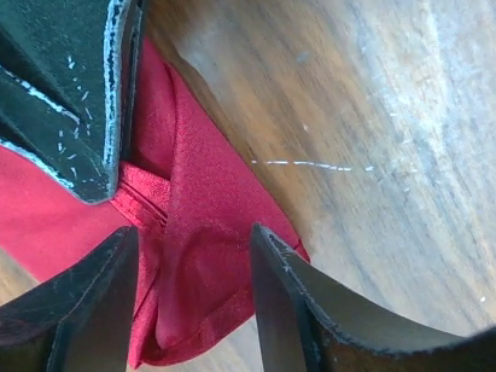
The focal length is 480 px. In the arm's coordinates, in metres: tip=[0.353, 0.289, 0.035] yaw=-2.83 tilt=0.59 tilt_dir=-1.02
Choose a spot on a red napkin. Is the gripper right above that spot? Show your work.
Red napkin: at (193, 201)
Going straight down, the gripper lands at: (194, 229)
Error right in the image ~ 0.000 m
Error up in the image ~ 0.009 m
Image right, in the arm's axes = (cos(yaw), sin(yaw)) = (cos(-2.83), sin(-2.83)) = (-0.952, -0.307)
Image up, in the arm's axes = (-sin(yaw), cos(yaw)) = (0.307, -0.952)
Move = error right * image right + error up * image up = 0.000 * (-0.952, -0.307) + 0.009 * (0.307, -0.952) = (0.003, -0.009) m
Target = tip + move = (0.353, 0.289) + (0.003, -0.009) = (0.356, 0.280) m
Distance to move = sqrt(0.003**2 + (-0.009)**2) = 0.009 m
Lined up (within 0.02 m)? 0.009 < 0.02, so yes
